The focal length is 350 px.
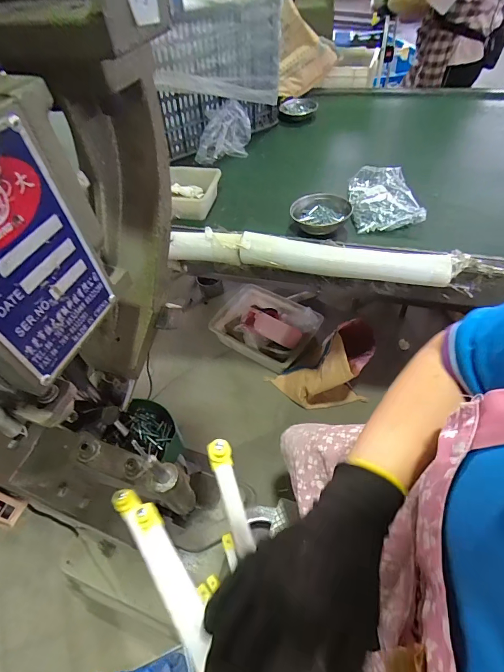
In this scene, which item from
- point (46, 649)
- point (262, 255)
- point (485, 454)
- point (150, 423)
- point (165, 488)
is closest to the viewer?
point (485, 454)

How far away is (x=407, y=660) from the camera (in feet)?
0.69

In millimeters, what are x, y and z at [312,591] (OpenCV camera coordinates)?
(38, 162, 223)

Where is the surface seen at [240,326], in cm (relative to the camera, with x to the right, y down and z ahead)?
(-5.6, -4.8, 169.6)

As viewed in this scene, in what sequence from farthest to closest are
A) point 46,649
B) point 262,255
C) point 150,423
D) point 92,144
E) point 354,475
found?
1. point 46,649
2. point 262,255
3. point 150,423
4. point 354,475
5. point 92,144

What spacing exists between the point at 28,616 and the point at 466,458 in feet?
4.93

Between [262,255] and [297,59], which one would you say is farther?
[297,59]

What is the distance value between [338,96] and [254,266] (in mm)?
1227

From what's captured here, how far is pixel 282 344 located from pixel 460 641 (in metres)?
1.52

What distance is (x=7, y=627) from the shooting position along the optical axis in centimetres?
112.2

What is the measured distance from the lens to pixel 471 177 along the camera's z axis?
1.13 meters

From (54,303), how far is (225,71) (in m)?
1.19

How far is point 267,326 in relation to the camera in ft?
5.48

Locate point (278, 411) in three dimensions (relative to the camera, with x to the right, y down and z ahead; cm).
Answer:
(12.0, 33.8, 158.1)

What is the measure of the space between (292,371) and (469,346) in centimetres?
134.3

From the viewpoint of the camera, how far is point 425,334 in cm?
178.5

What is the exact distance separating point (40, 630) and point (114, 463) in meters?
1.07

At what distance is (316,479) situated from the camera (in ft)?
2.20

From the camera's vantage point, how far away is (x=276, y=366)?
1645 millimetres

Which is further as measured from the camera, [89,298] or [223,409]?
[223,409]

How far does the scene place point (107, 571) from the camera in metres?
1.17

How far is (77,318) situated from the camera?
0.20m
